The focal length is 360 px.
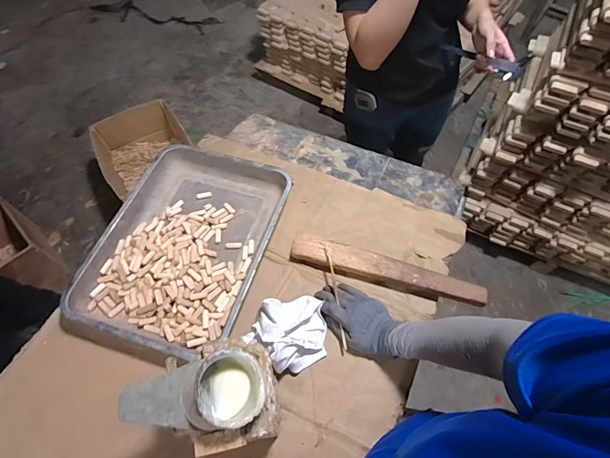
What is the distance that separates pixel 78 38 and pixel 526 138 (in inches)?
99.82

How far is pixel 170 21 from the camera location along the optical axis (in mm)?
2310

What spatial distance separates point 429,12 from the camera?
29.49 inches

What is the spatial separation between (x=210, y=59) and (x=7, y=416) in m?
2.067

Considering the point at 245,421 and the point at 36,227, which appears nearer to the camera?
the point at 245,421

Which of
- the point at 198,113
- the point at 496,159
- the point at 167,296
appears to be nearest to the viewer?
the point at 167,296

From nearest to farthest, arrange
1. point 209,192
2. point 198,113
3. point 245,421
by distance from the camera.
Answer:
1. point 245,421
2. point 209,192
3. point 198,113

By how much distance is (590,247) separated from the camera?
4.012 feet

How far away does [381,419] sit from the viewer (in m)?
0.548

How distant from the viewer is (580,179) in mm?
1086

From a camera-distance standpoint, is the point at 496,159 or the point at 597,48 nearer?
the point at 597,48

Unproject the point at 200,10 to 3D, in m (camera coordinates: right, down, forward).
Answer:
(-0.672, -1.405, 2.373)

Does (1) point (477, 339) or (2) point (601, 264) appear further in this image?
(2) point (601, 264)

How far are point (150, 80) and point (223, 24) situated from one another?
58.5cm

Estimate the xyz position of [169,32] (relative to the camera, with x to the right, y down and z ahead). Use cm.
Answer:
(-82.2, -119.9, 225.6)

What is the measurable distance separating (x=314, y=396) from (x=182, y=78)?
1980mm

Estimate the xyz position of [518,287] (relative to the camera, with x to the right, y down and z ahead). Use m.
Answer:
(0.858, 0.235, 1.441)

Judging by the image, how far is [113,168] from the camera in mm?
1590

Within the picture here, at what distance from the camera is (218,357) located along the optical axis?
1.375ft

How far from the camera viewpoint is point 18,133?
1817mm

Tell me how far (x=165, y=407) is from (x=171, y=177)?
0.501m

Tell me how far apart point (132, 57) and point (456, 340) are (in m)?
2.418

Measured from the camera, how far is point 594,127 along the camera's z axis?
3.055 ft
